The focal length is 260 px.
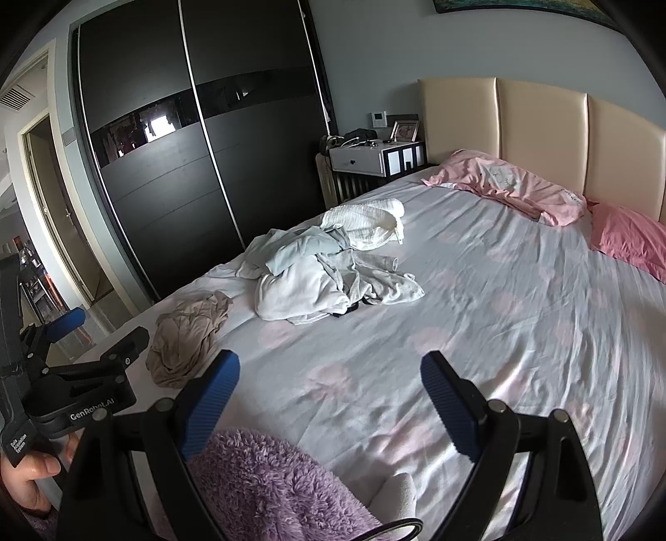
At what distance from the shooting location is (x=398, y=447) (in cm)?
28.1

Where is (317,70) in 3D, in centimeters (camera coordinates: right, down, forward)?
(-7.2, -143.2, 129.9)

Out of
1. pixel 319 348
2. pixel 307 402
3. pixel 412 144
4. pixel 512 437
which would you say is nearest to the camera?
pixel 512 437

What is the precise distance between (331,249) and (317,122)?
4.359 ft

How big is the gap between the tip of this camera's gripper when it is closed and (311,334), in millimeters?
351

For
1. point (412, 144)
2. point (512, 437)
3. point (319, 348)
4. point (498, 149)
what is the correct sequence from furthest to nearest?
1. point (412, 144)
2. point (498, 149)
3. point (319, 348)
4. point (512, 437)

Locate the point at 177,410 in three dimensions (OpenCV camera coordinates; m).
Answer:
(-0.050, 0.041, 0.070)

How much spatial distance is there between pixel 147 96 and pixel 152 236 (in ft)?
2.709

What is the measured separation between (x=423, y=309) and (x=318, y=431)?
27.4cm

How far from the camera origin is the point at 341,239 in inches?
23.98

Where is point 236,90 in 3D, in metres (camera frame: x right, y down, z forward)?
(-0.528, -1.121, 1.127)

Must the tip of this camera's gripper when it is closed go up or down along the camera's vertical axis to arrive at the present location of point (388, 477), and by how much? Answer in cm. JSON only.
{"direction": "down", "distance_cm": 19.5}

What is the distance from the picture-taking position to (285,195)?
1.567 m

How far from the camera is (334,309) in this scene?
1.604 ft

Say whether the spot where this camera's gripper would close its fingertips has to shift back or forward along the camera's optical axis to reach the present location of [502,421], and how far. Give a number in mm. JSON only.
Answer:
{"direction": "back", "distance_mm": 68}

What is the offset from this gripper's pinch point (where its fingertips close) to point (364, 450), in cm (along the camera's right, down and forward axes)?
(4.4, 17.6, 16.0)

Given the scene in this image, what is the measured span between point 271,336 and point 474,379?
1.193 feet

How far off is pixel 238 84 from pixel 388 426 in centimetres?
168.1

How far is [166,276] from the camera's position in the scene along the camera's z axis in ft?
4.415

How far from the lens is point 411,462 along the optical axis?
0.846ft

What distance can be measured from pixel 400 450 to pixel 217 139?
1.557 meters

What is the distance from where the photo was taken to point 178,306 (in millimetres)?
570

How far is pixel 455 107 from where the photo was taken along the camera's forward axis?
877mm

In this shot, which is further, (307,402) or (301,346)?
(301,346)

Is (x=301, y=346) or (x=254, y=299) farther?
(x=254, y=299)

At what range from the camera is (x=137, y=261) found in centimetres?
119.9

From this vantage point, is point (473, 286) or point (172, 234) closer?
point (473, 286)
